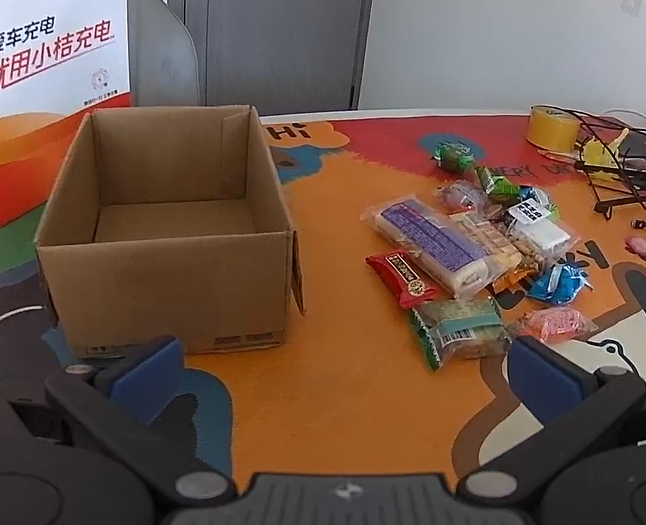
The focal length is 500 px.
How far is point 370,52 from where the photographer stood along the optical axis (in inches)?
80.94

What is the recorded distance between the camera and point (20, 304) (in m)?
0.342

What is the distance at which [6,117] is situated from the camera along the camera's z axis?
0.376 metres

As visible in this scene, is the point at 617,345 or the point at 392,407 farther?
the point at 617,345

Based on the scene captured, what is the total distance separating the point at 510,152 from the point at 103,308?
57.5 centimetres

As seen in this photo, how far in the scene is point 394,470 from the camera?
272mm

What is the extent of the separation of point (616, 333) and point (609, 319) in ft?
0.057

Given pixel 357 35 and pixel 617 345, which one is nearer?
pixel 617 345

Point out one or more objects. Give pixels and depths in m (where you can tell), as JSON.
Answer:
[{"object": "green cracker pack", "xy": [463, 329], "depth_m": 0.338}, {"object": "red packet", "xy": [406, 280], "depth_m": 0.382}, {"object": "pink packet", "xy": [556, 323], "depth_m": 0.352}, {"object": "open cardboard box", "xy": [167, 236]}, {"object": "long purple pack", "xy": [429, 236], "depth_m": 0.413}]

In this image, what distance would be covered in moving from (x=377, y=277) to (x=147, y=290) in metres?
0.201

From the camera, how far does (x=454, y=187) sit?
498 mm

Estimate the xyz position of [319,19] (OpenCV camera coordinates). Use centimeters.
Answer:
(-2.5, -103.8, 194.5)

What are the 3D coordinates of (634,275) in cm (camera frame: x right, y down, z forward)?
(32.3, 1.9, 44.2)

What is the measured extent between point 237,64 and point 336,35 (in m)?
0.458

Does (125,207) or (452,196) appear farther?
(452,196)

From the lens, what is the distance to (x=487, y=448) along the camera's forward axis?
0.285 metres

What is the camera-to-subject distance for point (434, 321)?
1.149ft

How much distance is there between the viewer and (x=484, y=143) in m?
0.665
